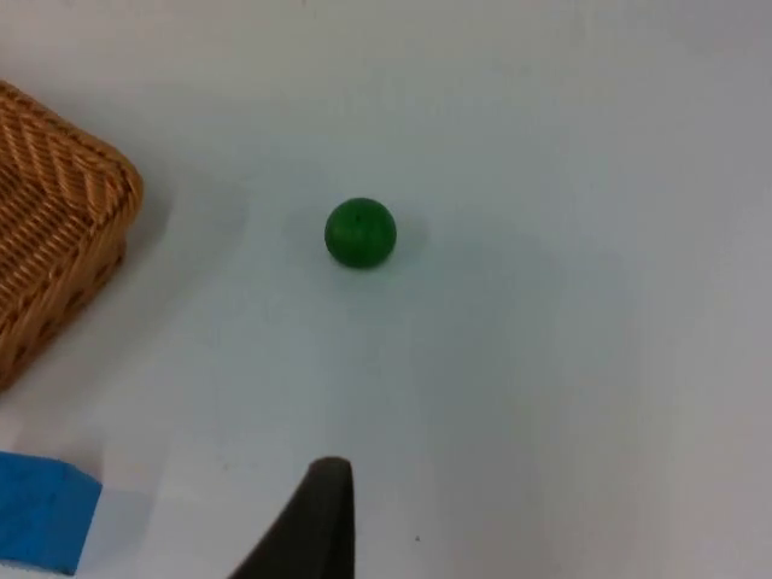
[request] If my eyes are on the green ball and I'm where the camera is, should I glance right or left to spot the blue block located at (50,499)?
[reply] left
[request] If you read the image row by row starting at the top edge, which of the green ball or the blue block located at (50,499) comes up first?
[reply] the green ball
[request] Assuming the lens faces north, is the green ball west or east of the blue block located at (50,499)?
[reply] east
